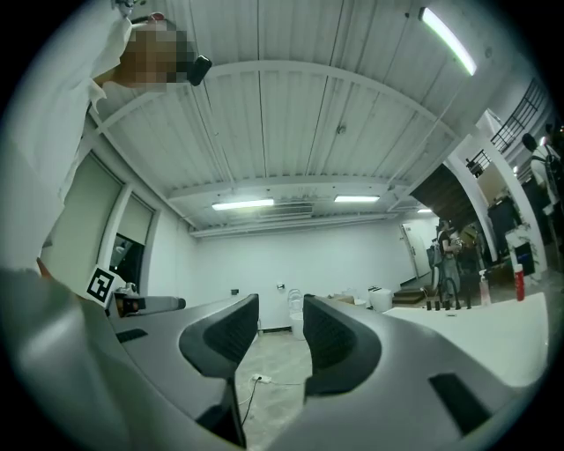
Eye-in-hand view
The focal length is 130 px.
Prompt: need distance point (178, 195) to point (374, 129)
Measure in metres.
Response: 3.5

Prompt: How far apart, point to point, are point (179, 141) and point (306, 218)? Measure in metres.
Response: 3.0

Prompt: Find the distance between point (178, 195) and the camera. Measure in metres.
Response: 2.2

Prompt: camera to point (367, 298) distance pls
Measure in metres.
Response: 3.1

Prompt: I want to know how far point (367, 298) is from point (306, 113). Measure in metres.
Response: 4.3

